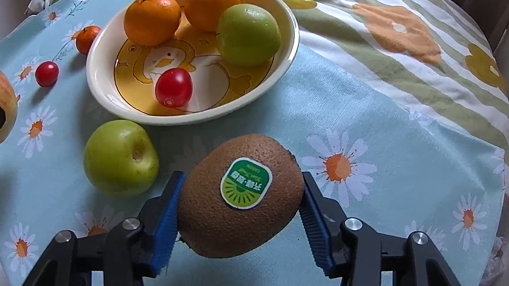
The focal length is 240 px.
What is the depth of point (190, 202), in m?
0.096
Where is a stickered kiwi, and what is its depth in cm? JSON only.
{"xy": [239, 196], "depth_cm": 9.2}
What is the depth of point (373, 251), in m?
0.060
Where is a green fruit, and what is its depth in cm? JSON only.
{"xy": [248, 35], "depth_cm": 17.8}
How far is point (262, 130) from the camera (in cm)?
18.9
